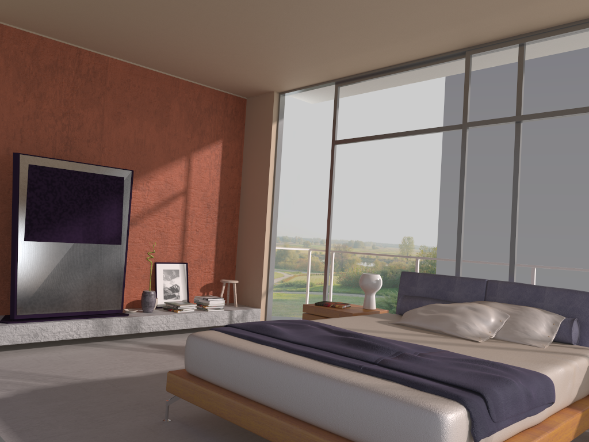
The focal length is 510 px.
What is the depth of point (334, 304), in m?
5.029
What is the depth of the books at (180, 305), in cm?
610.1
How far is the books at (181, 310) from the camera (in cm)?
608.8
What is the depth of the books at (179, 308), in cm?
610.4
